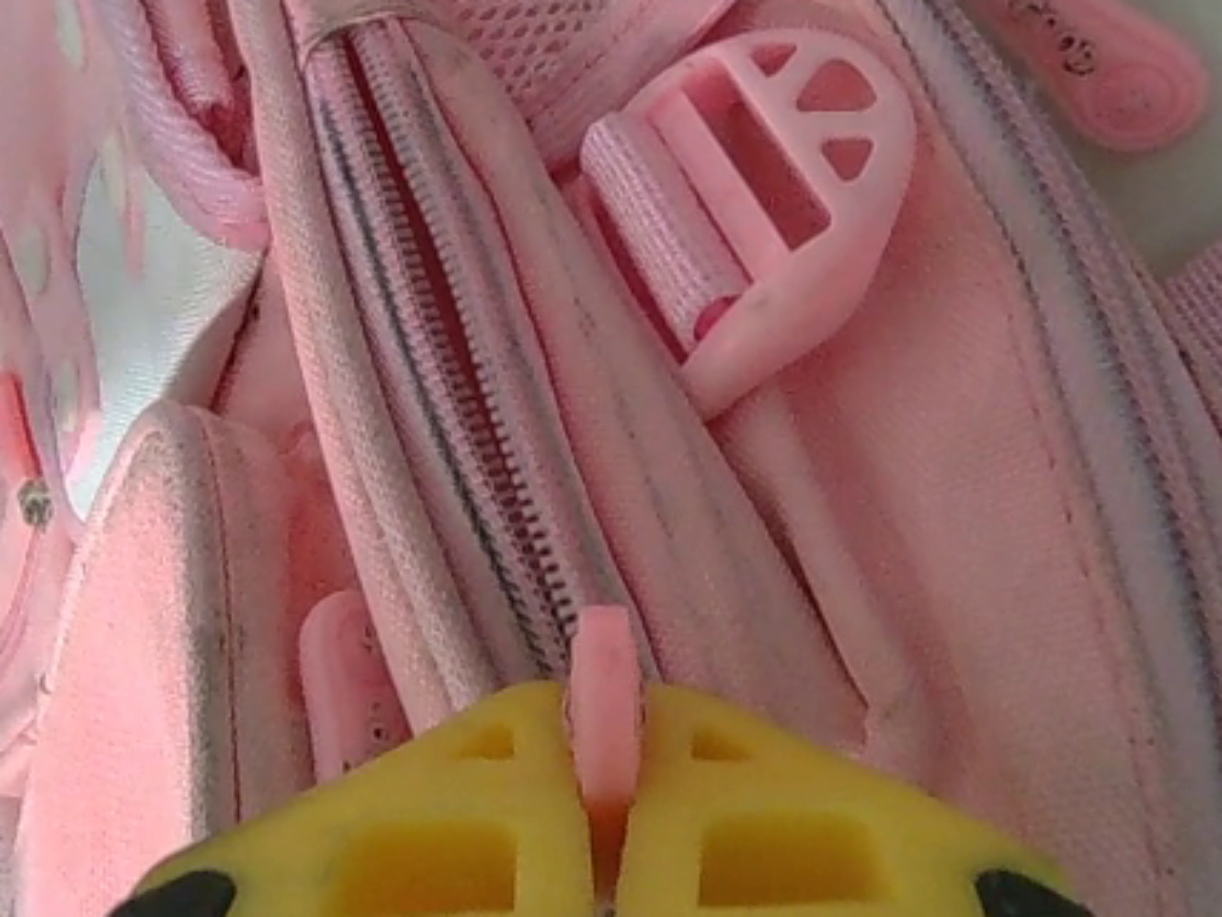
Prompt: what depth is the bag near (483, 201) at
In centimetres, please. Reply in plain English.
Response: The bag near (483, 201) lies at roughly 11.8 centimeters from the camera.

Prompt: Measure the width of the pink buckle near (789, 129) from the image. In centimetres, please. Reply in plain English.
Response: A gripper closing on the pink buckle near (789, 129) needs an opening of about 3.2 centimeters.

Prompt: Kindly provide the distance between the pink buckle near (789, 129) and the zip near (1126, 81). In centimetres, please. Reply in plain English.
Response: As the crow flies, the pink buckle near (789, 129) to the zip near (1126, 81) is 4.4 centimeters.

